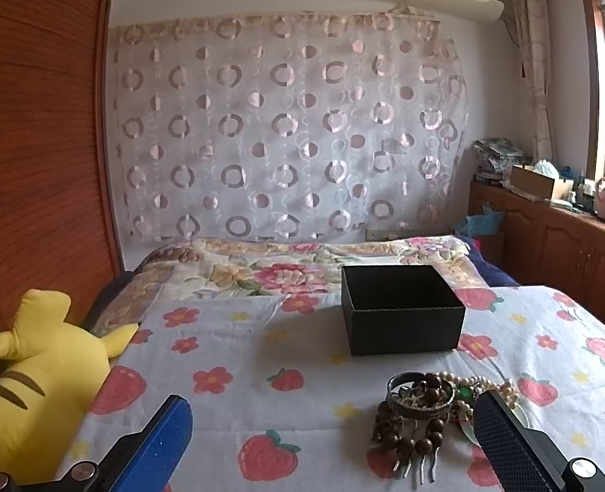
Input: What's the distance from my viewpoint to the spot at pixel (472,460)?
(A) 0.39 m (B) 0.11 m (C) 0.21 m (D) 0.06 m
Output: C
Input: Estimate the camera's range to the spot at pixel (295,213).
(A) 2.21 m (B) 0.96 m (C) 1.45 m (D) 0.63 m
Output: A
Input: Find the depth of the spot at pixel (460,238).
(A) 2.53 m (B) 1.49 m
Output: B
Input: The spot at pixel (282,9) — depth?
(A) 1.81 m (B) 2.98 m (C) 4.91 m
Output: A
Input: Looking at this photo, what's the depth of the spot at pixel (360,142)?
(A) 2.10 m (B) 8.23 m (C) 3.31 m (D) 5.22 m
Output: A
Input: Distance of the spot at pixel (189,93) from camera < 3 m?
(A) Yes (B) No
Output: A
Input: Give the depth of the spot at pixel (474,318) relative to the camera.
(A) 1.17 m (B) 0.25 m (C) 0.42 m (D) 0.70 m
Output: C
